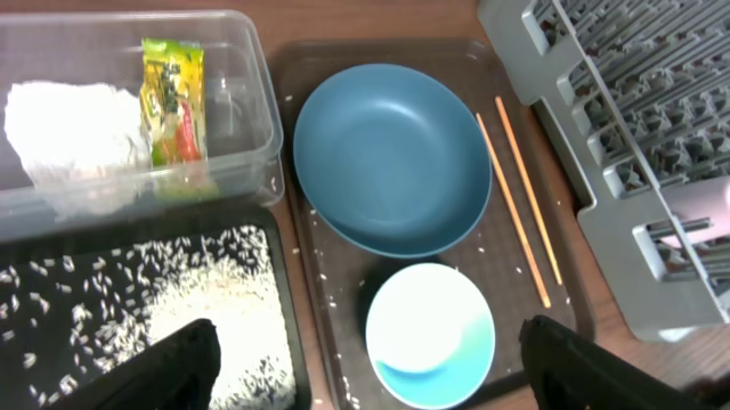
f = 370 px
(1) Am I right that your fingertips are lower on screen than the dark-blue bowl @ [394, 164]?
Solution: Yes.
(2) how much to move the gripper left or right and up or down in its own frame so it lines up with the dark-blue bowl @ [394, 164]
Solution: You'd move 2.8 centimetres to the right and 6.5 centimetres down.
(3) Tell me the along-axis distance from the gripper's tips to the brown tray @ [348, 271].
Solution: Still 22.4 centimetres.
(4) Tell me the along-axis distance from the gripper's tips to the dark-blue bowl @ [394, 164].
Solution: Still 30.9 centimetres.
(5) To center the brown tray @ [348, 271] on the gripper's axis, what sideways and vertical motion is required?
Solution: The alignment correction needed for the brown tray @ [348, 271] in the gripper's own frame is 1.9 centimetres to the left and 14.3 centimetres down.
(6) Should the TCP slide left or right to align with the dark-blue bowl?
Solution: The dark-blue bowl? right.
